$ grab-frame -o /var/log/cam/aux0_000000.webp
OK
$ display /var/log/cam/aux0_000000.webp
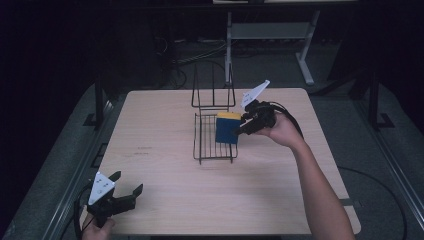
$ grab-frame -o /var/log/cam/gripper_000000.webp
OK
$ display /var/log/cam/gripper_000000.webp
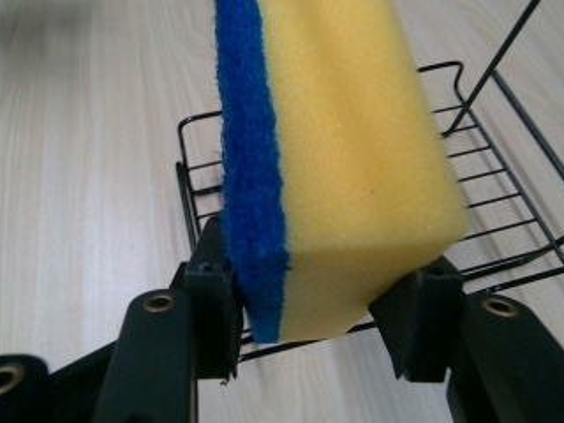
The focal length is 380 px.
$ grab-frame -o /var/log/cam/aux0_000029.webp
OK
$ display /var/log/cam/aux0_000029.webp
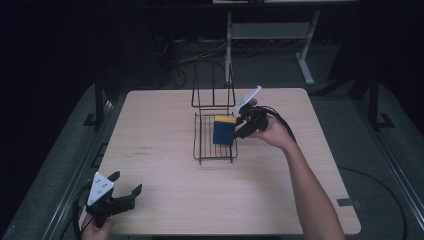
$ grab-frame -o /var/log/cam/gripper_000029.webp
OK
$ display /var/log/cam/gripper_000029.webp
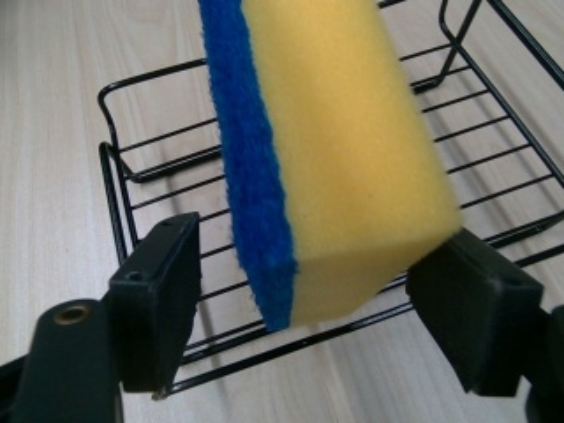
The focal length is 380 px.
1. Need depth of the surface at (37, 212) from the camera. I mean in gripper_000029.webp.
0.223 m
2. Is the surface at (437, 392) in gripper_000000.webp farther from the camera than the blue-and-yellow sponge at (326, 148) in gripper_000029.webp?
Yes
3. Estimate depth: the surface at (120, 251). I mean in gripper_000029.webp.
0.163 m
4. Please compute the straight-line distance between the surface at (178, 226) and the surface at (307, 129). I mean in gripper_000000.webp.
0.220 m
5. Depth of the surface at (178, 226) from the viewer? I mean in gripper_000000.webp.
0.262 m
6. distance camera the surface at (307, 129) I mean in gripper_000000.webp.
0.057 m
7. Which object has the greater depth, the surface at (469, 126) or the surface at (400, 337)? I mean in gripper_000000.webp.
The surface at (469, 126)
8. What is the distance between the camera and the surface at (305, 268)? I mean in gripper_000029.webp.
0.063 m
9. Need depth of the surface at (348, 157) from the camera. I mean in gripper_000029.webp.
0.064 m
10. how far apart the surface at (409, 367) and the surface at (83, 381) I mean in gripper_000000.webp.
0.060 m
